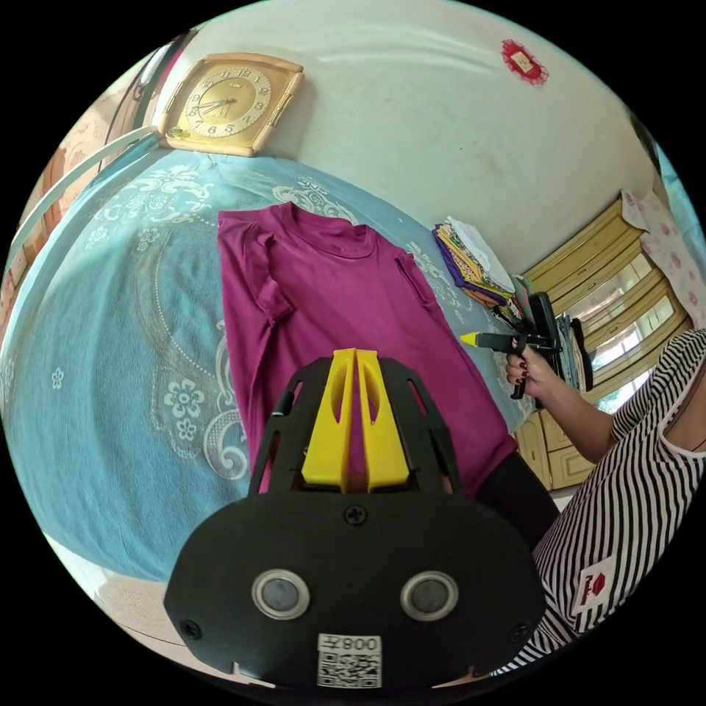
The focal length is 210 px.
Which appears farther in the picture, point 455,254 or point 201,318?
point 455,254

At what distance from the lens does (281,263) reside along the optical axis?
341 mm

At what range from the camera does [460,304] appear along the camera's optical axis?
761mm

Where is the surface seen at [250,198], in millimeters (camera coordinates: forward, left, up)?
(378, 264, 398)

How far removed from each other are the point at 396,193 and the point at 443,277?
20.69 inches

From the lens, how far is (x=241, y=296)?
26.0 cm

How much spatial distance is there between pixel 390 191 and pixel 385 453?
3.814 ft

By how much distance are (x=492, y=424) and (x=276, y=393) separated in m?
0.581

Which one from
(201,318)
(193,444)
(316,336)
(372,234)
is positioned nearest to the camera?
(193,444)

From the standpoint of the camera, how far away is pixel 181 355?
0.636 feet

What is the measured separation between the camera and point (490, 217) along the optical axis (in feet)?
3.272

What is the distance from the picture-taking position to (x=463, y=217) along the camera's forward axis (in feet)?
3.285

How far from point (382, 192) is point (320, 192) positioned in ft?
1.463

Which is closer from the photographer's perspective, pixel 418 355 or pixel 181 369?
pixel 181 369

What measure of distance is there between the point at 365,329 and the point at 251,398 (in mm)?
238

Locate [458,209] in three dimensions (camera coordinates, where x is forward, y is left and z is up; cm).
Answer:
(94.5, -60.3, 88.6)

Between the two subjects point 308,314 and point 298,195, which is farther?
point 298,195

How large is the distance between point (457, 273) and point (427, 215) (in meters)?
0.452

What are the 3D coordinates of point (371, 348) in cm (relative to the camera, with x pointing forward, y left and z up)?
(37.1, -2.5, 1.9)

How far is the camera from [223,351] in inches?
8.97

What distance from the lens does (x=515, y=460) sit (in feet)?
1.453

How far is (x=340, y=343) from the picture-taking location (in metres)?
0.336

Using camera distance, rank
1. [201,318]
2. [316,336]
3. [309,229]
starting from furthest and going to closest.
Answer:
[309,229], [316,336], [201,318]
